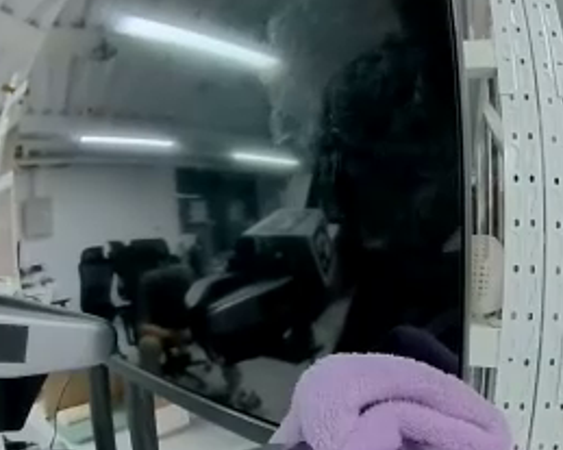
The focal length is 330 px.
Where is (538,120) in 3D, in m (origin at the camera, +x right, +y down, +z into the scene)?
(0.344, -0.160, 0.364)

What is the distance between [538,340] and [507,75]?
15.02 inches

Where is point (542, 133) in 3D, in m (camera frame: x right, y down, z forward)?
(0.347, -0.140, 0.360)

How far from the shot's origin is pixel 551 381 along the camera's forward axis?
11.94 inches

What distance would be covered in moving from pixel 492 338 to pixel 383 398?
1.281ft

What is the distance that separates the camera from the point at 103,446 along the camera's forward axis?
651 mm

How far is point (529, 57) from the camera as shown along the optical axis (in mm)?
379

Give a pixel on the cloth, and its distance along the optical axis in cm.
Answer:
(385, 411), 8.6 cm

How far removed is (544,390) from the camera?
30.5cm

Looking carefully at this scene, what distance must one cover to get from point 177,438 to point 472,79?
1.192 metres

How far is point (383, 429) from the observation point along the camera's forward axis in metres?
0.084

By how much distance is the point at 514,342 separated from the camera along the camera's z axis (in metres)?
0.339

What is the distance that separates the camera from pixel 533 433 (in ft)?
0.981

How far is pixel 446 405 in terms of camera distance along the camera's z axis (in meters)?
0.084

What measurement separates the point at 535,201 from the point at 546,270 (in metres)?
0.095
